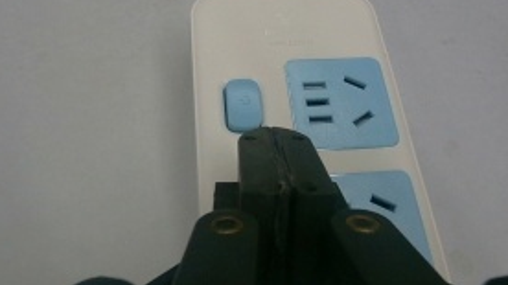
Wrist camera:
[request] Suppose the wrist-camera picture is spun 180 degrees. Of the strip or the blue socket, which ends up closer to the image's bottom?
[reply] the strip
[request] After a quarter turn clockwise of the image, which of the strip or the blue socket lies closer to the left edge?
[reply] the blue socket
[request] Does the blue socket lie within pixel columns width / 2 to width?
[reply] yes
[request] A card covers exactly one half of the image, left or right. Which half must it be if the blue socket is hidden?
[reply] right
